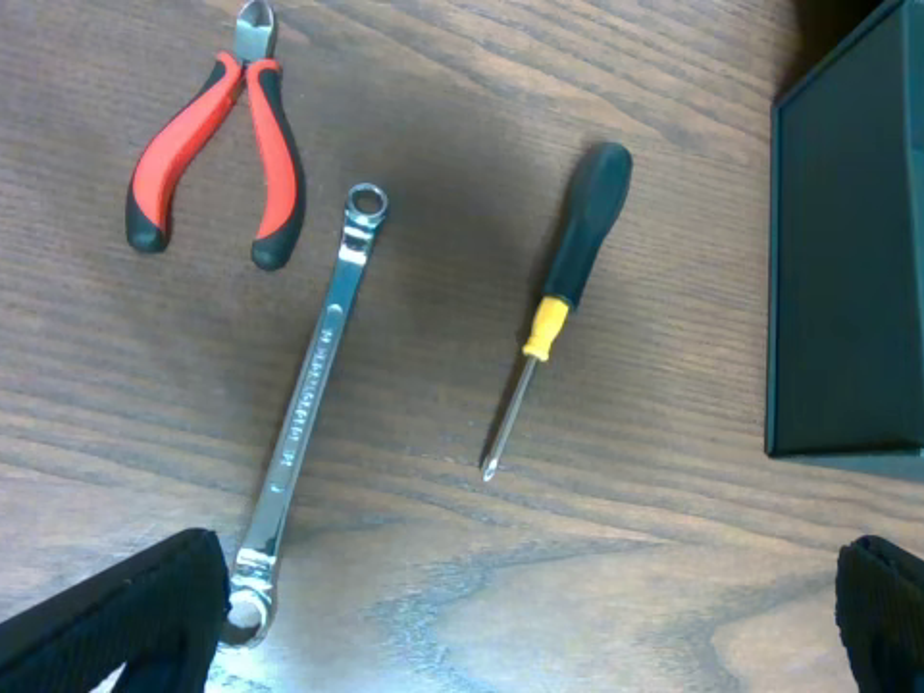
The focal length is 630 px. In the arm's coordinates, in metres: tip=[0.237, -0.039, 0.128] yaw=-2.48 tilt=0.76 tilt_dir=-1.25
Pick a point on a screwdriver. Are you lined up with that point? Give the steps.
Screwdriver: pixel (603, 170)
Going straight down, the gripper lands at: (414, 533)
Offset right in the picture ≈ 0.068 m
Offset up in the picture ≈ 0.145 m
Picture right, in the arm's axes = (cos(yaw), sin(yaw)) = (cos(-2.48), sin(-2.48)) = (-0.789, -0.614)
Picture up, in the arm's axes = (-sin(yaw), cos(yaw)) = (0.614, -0.789)
Move = offset right · picture right + offset up · picture up = 0.068 · (-0.789, -0.614) + 0.145 · (0.614, -0.789) = (0.035, -0.156) m
New position = tip + move = (0.237, -0.039) + (0.035, -0.156) = (0.272, -0.195) m
Distance to move = √(0.035² + (-0.156)²) = 0.160 m
Lined up (within 0.02 m)? 0.160 ≥ 0.02, so no
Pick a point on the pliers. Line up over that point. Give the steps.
Pliers: pixel (176, 145)
Going straight down, the gripper lands at: (414, 533)
Offset right in the picture ≈ -0.092 m
Offset up in the picture ≈ 0.132 m
Picture right, in the arm's axes = (cos(yaw), sin(yaw)) = (cos(-2.48), sin(-2.48)) = (-0.789, -0.614)
Picture up, in the arm's axes = (-sin(yaw), cos(yaw)) = (0.614, -0.789)
Move = offset right · picture right + offset up · picture up = -0.092 · (-0.789, -0.614) + 0.132 · (0.614, -0.789) = (0.154, -0.048) m
New position = tip + move = (0.237, -0.039) + (0.154, -0.048) = (0.391, -0.087) m
Distance to move = √(0.154² + (-0.048)²) = 0.161 m
Lined up before the move (within 0.02 m)? 0.161 ≥ 0.02, so no
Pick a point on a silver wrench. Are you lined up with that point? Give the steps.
Silver wrench: pixel (253, 576)
Going straight down, the gripper lands at: (414, 533)
Offset right in the picture ≈ -0.052 m
Offset up in the picture ≈ -0.014 m
Picture right, in the arm's axes = (cos(yaw), sin(yaw)) = (cos(-2.48), sin(-2.48)) = (-0.789, -0.614)
Picture up, in the arm's axes = (-sin(yaw), cos(yaw)) = (0.614, -0.789)
Move = offset right · picture right + offset up · picture up = -0.052 · (-0.789, -0.614) + (-0.014) · (0.614, -0.789) = (0.032, 0.043) m
New position = tip + move = (0.237, -0.039) + (0.032, 0.043) = (0.269, 0.004) m
Distance to move = √(0.032² + 0.043²) = 0.054 m
Lined up (within 0.02 m)? 0.054 ≥ 0.02, so no
